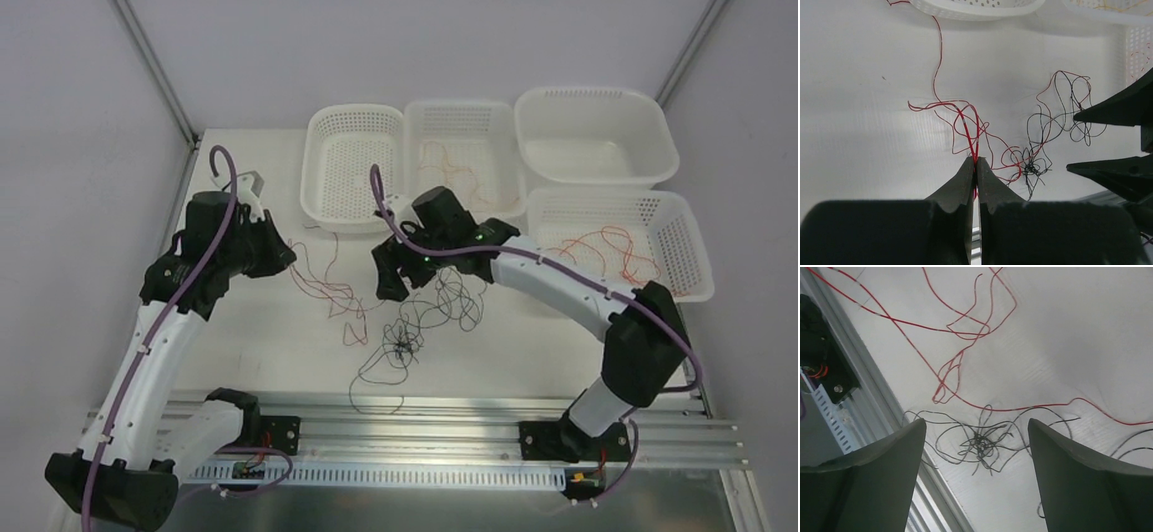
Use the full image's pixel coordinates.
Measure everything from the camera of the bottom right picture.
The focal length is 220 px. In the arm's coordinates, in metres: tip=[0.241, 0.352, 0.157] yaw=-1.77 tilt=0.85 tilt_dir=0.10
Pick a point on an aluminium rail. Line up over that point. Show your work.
Aluminium rail: at (872, 377)
Going straight down, the gripper lands at: (1011, 407)
Offset right in the image ~ -0.236 m
Offset up in the image ~ 0.044 m
Image right, in the arm's axes = (cos(yaw), sin(yaw)) = (cos(-1.77), sin(-1.77)) = (-0.198, -0.980)
Image up, in the arm's axes = (-sin(yaw), cos(yaw)) = (0.980, -0.198)
Move = offset right * image right + offset up * image up = -0.236 * (-0.198, -0.980) + 0.044 * (0.980, -0.198) = (0.090, 0.223) m
Target = tip + move = (0.241, 0.352) + (0.090, 0.223) = (0.331, 0.575) m
Distance to move = sqrt(0.090**2 + 0.223**2) = 0.240 m
Lined up to begin with (within 0.02 m)? 0.240 >= 0.02, so no
